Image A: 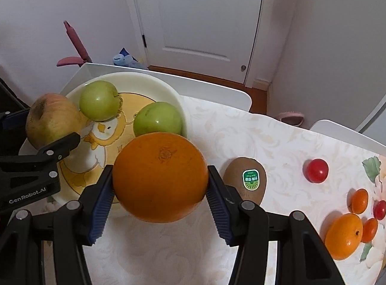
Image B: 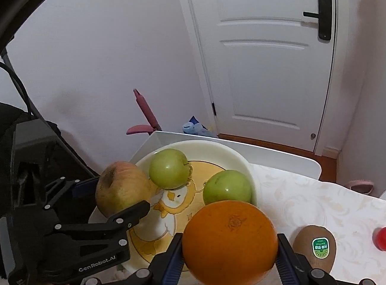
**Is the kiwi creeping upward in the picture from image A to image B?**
no

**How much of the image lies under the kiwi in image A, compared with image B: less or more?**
more

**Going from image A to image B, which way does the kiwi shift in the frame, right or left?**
right

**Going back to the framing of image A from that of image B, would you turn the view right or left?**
right

